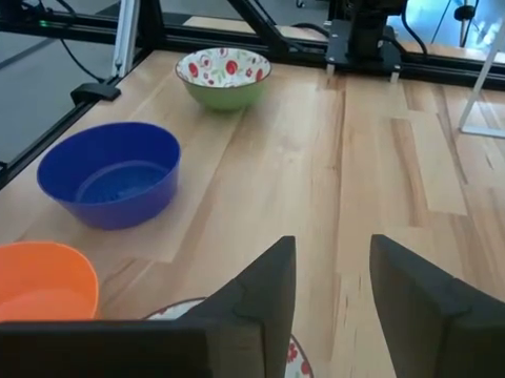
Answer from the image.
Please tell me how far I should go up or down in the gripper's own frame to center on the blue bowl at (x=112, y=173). The up/down offset of the blue bowl at (x=112, y=173) from the tool axis, in the tool frame, is 5.2 cm down.
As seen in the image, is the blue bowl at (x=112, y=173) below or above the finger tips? The blue bowl at (x=112, y=173) appears above the finger tips in the image.
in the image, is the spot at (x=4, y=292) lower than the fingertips Yes.
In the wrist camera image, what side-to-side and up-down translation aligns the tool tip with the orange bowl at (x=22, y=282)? 21.8 cm left and 9.5 cm down to line up with the orange bowl at (x=22, y=282).
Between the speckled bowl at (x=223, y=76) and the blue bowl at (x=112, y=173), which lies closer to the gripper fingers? Nearer: the blue bowl
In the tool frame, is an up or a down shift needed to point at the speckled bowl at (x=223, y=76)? To aim directly at the speckled bowl at (x=223, y=76), the end effector must shift, in its own frame, up.
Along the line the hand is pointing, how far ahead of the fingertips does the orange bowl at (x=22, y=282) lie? Roughly 11.4 cm ahead of the tips.
